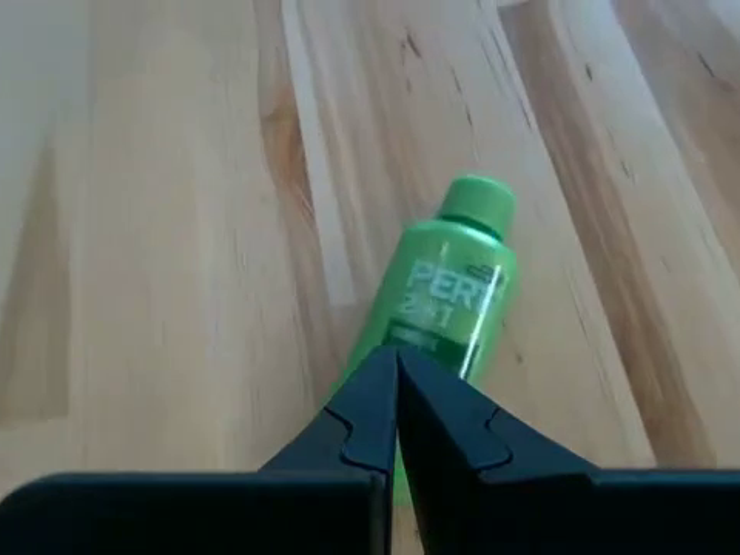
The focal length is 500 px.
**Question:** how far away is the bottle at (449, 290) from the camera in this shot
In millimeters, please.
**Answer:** 142

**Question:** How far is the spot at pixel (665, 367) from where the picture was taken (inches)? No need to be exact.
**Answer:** 6

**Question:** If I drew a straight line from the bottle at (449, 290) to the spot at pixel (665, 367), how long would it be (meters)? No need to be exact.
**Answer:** 0.07

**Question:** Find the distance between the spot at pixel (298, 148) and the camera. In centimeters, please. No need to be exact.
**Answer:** 19

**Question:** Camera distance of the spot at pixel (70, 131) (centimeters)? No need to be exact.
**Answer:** 20

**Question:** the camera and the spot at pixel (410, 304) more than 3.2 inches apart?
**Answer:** Yes.

